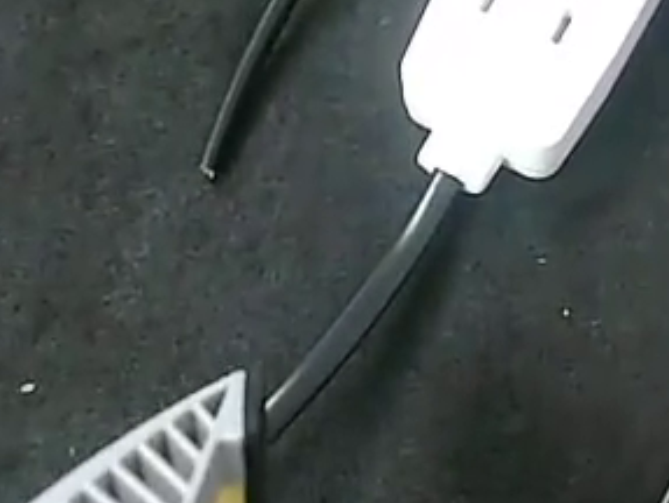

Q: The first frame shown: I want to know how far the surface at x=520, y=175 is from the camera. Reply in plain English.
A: Seen from the camera, the surface at x=520, y=175 lies at a depth of 17.7 cm.
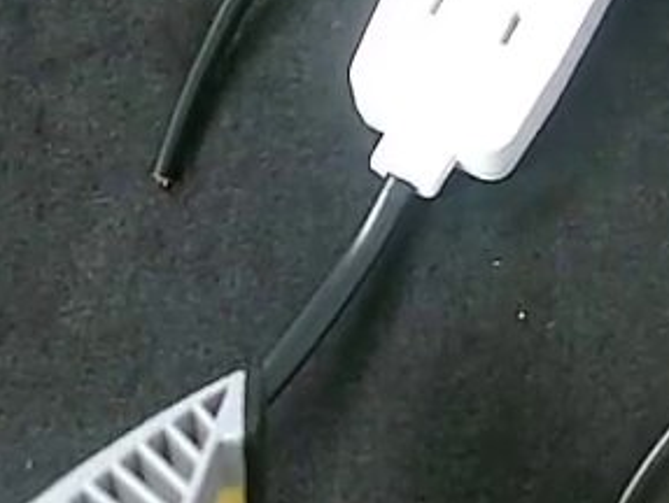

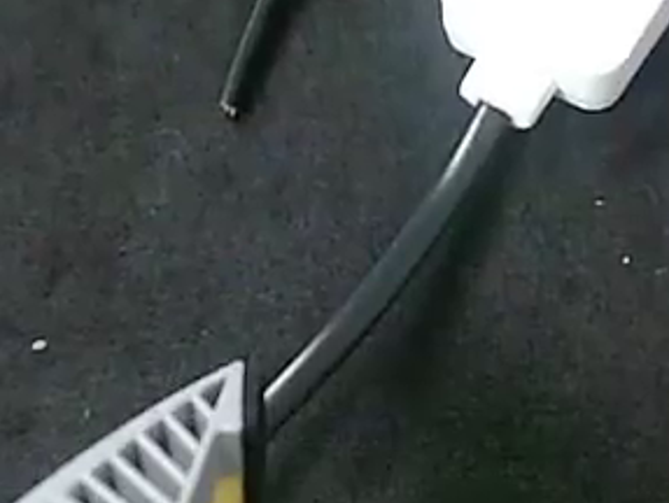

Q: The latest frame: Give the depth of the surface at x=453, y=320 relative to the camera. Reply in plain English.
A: The surface at x=453, y=320 has a depth from the camera of 15.6 cm.
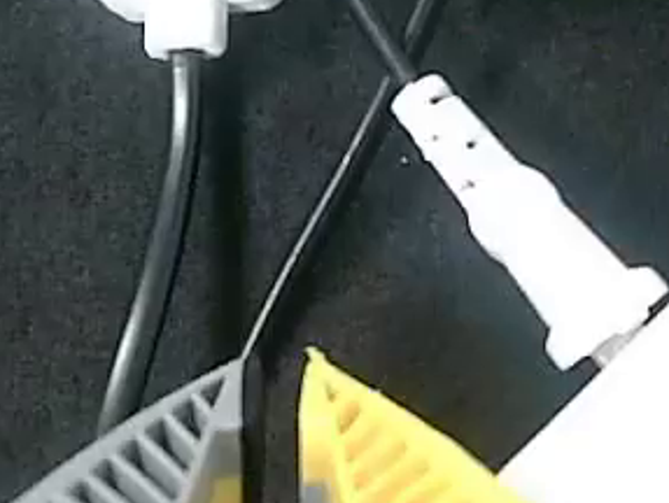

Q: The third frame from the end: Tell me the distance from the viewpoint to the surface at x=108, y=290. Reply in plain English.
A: The camera is separated from the surface at x=108, y=290 by 18.1 cm.
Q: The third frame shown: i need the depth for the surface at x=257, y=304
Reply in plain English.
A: Along the camera's viewing axis, the surface at x=257, y=304 is 16.2 cm out.
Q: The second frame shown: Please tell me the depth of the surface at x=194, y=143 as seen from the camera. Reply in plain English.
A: The surface at x=194, y=143 lies at roughly 18.5 cm from the camera.
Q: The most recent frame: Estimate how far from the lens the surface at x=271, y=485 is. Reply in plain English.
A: Seen from the camera, the surface at x=271, y=485 lies at a depth of 14.9 cm.
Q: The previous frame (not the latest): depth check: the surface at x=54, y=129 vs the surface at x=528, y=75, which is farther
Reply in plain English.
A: As for the surface at x=54, y=129 and the surface at x=528, y=75, the farther away is the surface at x=54, y=129.
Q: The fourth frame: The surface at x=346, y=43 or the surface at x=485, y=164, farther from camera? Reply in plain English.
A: Given the surface at x=346, y=43 and the surface at x=485, y=164, the farther one from the lens is the surface at x=346, y=43.
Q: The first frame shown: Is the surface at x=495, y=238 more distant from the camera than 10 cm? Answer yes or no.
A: Yes
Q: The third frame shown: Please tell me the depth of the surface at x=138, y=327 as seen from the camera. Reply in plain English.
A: The surface at x=138, y=327 appears at a camera distance of 16.5 cm.
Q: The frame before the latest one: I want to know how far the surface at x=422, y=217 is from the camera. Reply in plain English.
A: Seen from the camera, the surface at x=422, y=217 lies at a depth of 15.6 cm.
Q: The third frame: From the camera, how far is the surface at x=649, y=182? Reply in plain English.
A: Seen from the camera, the surface at x=649, y=182 lies at a depth of 15.5 cm.
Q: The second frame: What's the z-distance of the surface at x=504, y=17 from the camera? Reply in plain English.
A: The z-distance from the camera to the surface at x=504, y=17 is 15.9 cm.
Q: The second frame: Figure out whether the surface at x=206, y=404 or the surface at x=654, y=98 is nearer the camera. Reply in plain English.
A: Between the surface at x=206, y=404 and the surface at x=654, y=98, the nearer to the camera turns out to be the surface at x=206, y=404.
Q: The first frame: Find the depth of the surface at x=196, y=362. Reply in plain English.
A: Looking through the camera, the surface at x=196, y=362 is about 17.7 cm away.
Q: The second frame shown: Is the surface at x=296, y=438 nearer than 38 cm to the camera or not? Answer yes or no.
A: Yes
